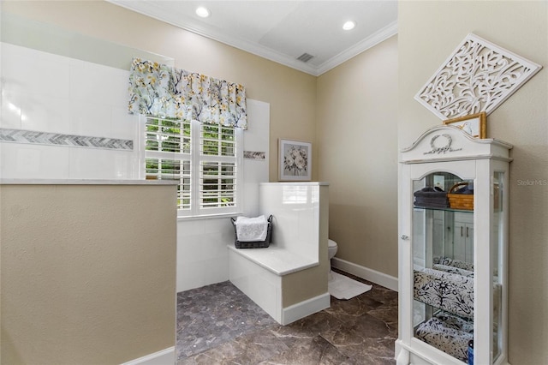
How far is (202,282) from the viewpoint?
2.63m

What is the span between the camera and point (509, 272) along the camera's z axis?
1214mm

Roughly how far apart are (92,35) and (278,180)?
2.41 m

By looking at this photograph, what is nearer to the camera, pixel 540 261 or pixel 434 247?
pixel 540 261

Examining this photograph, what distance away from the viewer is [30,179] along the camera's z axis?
43.6 inches

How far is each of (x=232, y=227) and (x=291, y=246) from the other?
0.80 m

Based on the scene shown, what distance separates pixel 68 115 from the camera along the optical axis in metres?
1.97

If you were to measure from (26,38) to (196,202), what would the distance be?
6.25ft

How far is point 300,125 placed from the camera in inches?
135

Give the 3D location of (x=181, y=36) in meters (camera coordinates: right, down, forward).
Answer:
(-1.00, -1.58, 2.55)

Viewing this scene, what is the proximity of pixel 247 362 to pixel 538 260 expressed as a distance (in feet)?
5.55

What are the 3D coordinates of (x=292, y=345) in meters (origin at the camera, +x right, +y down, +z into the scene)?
(0.13, 1.17, 1.68)

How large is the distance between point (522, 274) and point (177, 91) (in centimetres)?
294

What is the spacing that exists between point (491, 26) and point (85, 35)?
2987 millimetres

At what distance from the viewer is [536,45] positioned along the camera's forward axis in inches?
45.0

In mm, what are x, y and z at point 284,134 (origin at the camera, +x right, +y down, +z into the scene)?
(149, -673, 3275)

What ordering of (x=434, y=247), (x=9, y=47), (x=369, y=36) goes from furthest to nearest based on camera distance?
(x=369, y=36) > (x=9, y=47) > (x=434, y=247)

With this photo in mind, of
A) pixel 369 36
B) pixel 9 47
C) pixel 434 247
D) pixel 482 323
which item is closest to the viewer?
pixel 482 323

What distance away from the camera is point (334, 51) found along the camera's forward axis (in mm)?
3105

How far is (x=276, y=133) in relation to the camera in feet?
10.5

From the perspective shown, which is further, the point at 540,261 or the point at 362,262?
the point at 362,262

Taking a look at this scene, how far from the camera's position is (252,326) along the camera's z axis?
1.90 meters

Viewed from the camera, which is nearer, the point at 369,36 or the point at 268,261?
the point at 268,261
